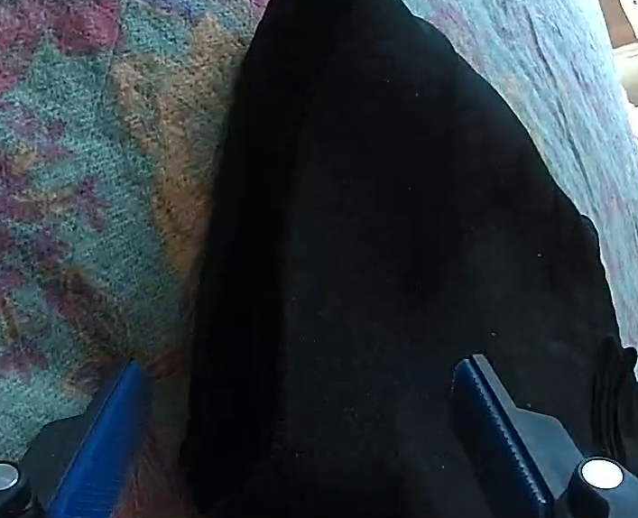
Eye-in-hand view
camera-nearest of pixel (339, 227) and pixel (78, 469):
Pixel (78, 469).
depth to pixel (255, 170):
13 centimeters.
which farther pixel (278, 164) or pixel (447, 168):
Pixel (447, 168).
